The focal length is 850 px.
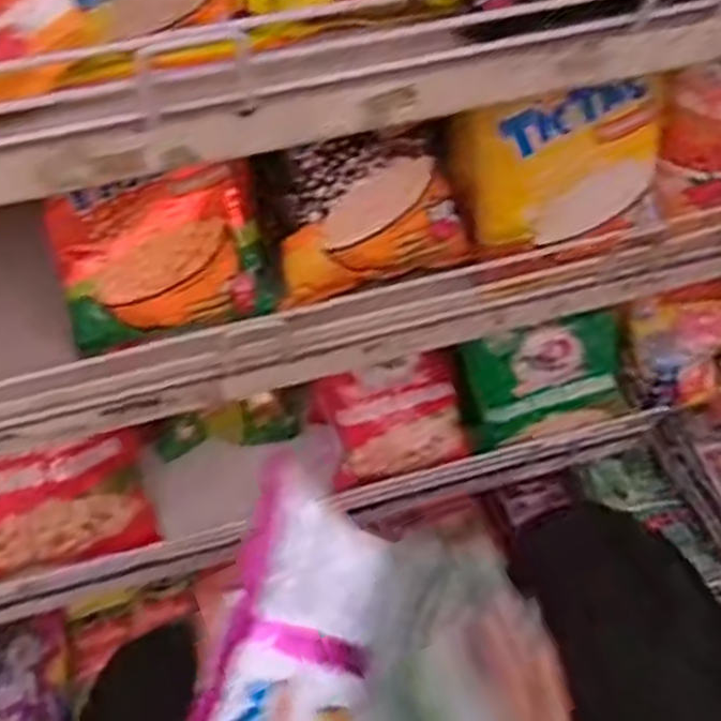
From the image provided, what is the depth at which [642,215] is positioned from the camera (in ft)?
1.676

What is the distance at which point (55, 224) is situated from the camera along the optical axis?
1.525ft

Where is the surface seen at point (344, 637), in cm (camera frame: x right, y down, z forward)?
(-0.6, 9.6, 33.1)

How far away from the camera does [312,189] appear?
0.482 m

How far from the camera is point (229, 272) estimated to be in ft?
1.595

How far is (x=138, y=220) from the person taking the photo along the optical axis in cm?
46.9

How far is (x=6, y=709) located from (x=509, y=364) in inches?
22.18

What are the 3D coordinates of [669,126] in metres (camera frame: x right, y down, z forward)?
(0.181, -0.139, 0.492)

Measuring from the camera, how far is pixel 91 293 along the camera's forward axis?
1.569 feet

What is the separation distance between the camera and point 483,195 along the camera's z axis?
1.637 feet

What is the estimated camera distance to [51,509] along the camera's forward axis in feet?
2.202

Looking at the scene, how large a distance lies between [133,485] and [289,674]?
1.338ft

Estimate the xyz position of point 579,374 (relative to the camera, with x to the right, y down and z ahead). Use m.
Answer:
(0.173, 0.005, 0.699)

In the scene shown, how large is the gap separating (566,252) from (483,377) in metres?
0.196

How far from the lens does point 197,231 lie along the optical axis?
1.557 feet

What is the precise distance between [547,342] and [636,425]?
0.465 feet
